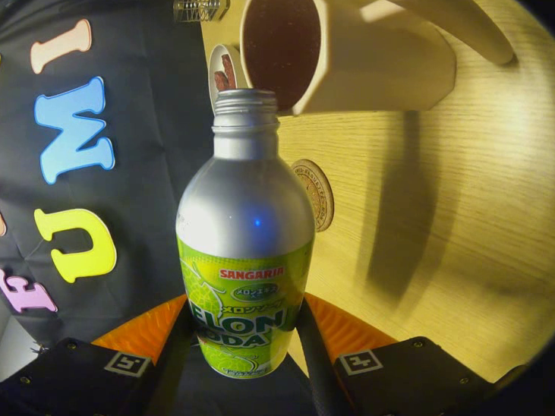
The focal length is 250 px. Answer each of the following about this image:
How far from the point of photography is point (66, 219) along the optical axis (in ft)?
1.958

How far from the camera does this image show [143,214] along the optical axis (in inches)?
27.09

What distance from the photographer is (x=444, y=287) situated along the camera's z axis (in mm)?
170

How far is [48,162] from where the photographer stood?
0.534 metres

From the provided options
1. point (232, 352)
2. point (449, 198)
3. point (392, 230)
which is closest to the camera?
point (232, 352)

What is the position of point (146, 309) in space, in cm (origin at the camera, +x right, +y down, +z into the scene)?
(-46.7, 43.9, 75.6)

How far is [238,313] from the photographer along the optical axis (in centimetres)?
9.8

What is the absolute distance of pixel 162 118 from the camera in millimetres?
638

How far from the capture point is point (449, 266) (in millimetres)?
165

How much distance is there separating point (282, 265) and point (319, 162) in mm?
219

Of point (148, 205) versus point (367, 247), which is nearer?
point (367, 247)

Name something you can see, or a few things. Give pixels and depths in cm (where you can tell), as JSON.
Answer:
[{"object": "wooden table", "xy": [497, 220]}, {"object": "bottle", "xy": [245, 220], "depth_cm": 8.5}, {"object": "cup", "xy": [361, 45]}, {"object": "round coaster", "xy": [316, 193]}]

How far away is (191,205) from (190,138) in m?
0.677

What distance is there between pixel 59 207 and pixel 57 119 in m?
0.338

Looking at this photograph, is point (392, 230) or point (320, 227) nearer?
point (392, 230)

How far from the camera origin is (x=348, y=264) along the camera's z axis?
0.935 ft

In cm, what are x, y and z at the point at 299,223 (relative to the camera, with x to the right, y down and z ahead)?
(0.9, 0.7, 9.5)

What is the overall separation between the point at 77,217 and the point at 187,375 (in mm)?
751
